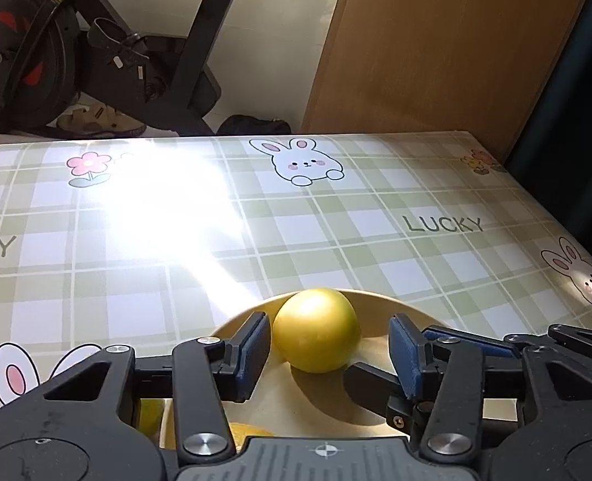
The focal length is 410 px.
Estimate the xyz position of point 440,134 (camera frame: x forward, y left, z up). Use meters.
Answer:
(0.520, -0.193, 0.142)

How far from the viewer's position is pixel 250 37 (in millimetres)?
1133

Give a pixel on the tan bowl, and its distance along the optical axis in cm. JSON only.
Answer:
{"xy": [315, 408], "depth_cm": 21.2}

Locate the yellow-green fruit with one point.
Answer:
[317,329]

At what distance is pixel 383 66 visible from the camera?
1.658 feet

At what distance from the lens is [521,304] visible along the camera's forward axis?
305 millimetres

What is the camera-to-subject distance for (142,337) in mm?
224

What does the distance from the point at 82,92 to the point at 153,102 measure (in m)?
0.248

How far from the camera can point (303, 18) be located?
1144 mm

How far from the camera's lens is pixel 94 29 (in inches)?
24.80

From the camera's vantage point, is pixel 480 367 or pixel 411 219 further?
pixel 411 219

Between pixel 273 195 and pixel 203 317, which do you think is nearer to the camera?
pixel 203 317

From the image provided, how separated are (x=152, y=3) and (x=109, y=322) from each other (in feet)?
3.765

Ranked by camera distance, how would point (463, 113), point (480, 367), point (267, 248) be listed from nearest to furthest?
point (480, 367), point (267, 248), point (463, 113)

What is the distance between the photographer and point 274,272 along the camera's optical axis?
283 mm

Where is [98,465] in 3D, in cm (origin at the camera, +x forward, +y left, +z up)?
(5.4, 3.2, -3.6)

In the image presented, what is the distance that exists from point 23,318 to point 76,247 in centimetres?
6.6

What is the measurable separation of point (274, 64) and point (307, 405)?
119.5 centimetres

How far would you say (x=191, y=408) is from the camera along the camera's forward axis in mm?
75
